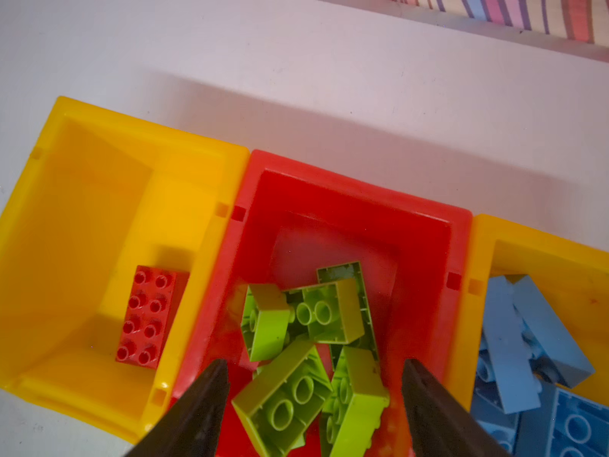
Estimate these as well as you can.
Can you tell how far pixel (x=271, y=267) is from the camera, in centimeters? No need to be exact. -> 21 centimeters
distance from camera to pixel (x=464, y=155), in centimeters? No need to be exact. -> 21 centimeters
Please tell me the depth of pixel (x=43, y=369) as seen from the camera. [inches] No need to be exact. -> 7 inches
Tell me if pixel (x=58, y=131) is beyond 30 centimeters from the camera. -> no
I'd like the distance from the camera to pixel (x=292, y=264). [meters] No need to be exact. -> 0.20 meters
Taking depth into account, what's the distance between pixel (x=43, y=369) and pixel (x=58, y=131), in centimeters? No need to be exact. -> 14 centimeters
